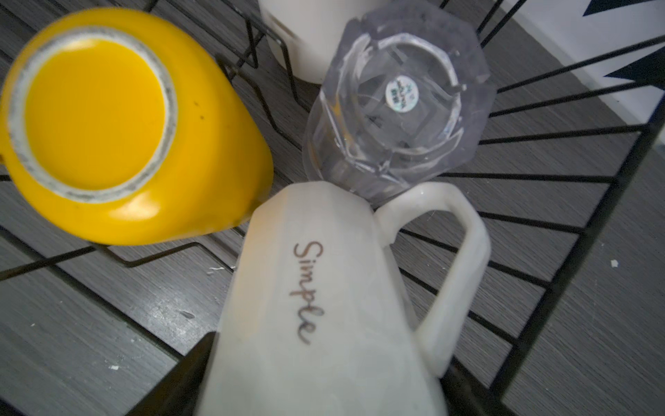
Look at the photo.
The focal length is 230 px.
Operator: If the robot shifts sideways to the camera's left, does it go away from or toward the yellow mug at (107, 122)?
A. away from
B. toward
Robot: B
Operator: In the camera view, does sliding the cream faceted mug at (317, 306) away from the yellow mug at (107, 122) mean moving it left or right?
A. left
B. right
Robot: B
